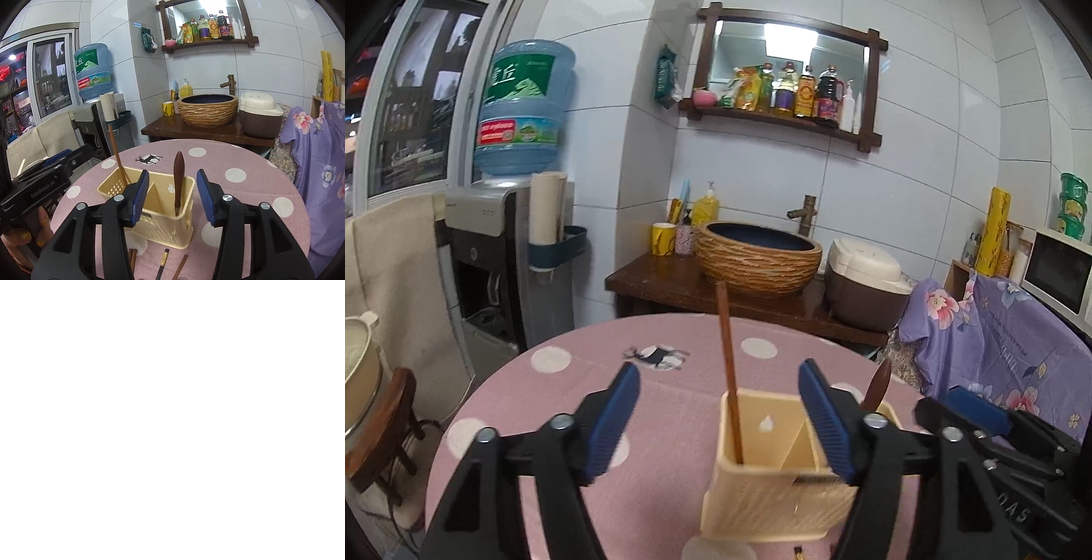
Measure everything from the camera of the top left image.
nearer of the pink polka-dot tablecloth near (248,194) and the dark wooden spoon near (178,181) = dark wooden spoon
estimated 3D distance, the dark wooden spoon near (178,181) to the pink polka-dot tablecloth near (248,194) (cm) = 24.4
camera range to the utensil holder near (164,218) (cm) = 13.4
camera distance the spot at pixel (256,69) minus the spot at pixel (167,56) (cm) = -25.8
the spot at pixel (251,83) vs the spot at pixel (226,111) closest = spot at pixel (226,111)
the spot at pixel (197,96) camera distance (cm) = 92.8
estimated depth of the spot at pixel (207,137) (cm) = 65.7
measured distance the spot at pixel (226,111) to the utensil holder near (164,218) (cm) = 63.5
